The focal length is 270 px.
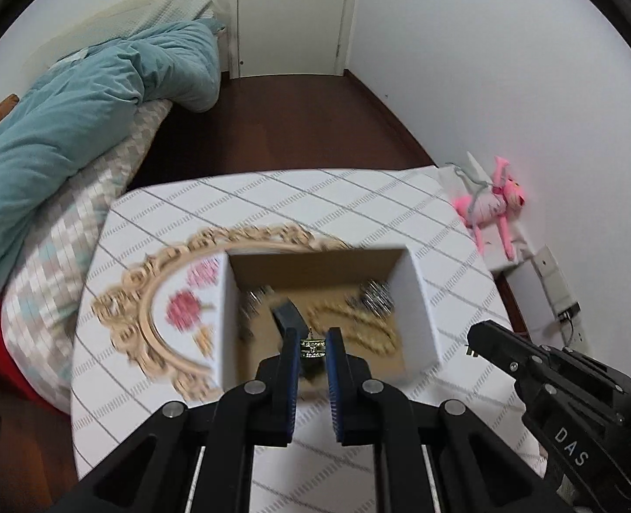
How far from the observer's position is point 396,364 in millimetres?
254

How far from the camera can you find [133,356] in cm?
22.6

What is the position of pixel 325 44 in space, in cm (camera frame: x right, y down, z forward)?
(8.6, -170.0, 164.5)

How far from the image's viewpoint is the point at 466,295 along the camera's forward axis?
312 millimetres

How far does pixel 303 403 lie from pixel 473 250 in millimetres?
321

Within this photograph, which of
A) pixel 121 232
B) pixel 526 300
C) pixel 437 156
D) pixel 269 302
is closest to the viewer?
pixel 269 302

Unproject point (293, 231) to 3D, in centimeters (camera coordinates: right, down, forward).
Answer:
(-2.8, -3.1, 34.0)

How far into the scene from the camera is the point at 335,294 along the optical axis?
293 mm

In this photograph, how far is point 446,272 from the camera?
0.329m

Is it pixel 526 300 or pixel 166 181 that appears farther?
pixel 166 181

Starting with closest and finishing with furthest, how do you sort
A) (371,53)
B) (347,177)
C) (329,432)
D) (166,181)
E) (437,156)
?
(329,432)
(347,177)
(166,181)
(437,156)
(371,53)

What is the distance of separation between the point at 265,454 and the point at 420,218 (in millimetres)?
364

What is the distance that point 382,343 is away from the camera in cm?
26.4

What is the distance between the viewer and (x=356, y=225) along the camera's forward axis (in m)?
0.357

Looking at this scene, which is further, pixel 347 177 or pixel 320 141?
pixel 320 141

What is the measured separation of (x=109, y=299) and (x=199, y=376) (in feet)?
0.518

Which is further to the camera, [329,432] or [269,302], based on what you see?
[269,302]

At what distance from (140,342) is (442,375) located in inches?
13.22

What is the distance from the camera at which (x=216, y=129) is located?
1.259 m

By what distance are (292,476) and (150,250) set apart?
312mm

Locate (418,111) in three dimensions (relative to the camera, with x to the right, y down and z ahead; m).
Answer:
(0.522, -0.736, 1.146)

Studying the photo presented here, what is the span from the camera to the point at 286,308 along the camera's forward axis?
0.722 ft

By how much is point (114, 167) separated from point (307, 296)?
0.450m
